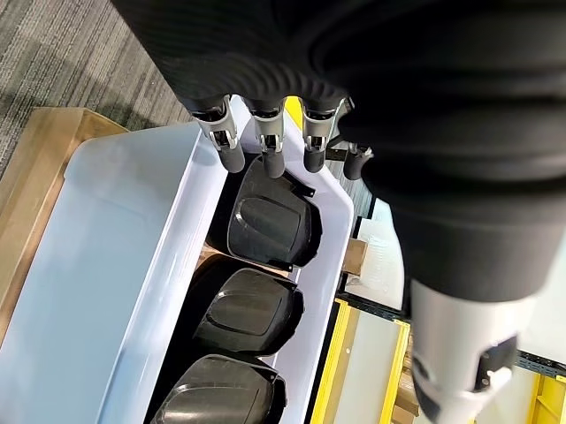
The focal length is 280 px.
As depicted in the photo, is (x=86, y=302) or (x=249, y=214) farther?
(x=249, y=214)

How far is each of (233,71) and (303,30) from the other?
0.101 ft

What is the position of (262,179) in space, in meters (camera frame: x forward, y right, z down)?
(0.339, -0.034, -0.060)

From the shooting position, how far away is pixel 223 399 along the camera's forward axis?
32.7cm

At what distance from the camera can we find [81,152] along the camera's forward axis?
320 mm

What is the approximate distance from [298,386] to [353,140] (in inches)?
20.32

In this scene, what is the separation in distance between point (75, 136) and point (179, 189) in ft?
0.814

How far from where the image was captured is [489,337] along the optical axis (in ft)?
0.198

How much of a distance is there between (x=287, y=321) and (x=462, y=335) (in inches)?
16.45

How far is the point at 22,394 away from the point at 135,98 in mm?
477

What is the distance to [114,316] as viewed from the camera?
0.207 m

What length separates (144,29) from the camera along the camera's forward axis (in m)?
0.068

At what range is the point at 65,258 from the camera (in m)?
0.279

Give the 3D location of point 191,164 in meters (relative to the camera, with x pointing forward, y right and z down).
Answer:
(0.184, -0.065, -0.042)

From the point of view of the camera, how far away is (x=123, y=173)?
0.851 feet

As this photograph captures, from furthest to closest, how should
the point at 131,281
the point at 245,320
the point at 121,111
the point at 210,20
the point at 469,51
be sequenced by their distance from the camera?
the point at 121,111 > the point at 245,320 > the point at 131,281 > the point at 210,20 > the point at 469,51

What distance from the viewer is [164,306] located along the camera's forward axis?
17.7 cm

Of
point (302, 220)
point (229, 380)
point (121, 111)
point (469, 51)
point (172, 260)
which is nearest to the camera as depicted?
point (469, 51)

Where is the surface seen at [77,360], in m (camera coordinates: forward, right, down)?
(0.227, -0.174, 0.109)

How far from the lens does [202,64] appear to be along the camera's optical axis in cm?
7.6

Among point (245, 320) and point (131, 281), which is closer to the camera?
point (131, 281)

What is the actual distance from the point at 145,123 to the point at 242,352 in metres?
0.463

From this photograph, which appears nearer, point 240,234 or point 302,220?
point 240,234
